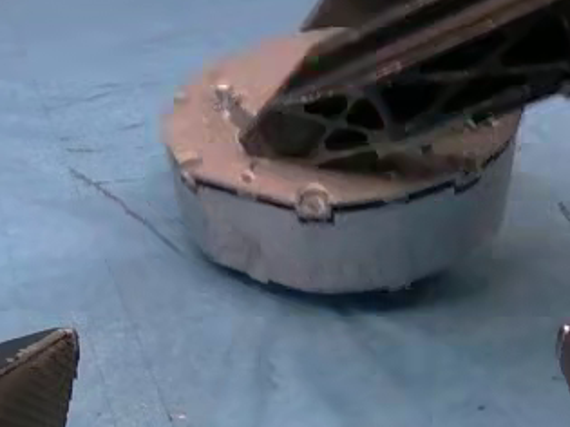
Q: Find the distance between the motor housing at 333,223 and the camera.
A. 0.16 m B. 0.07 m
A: A
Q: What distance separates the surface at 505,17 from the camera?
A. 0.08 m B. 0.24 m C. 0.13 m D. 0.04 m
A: C
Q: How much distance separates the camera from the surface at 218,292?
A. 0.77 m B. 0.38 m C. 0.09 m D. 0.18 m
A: D
